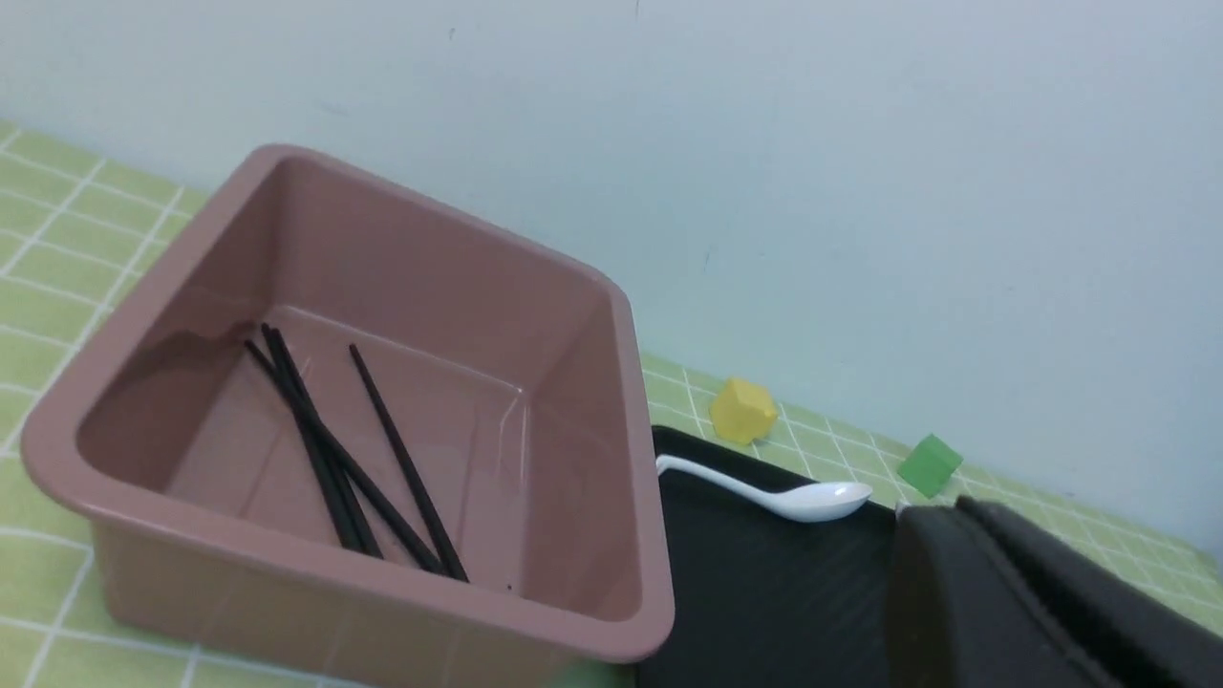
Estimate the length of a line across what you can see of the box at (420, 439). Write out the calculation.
True size ≈ 22.9 cm
Endpoints: (79, 351), (659, 502)
Size in the image = √((659 − 79)² + (502 − 351)²) = 599 px
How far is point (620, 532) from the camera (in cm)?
37.2
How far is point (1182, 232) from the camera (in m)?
0.677
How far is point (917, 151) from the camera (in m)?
0.617
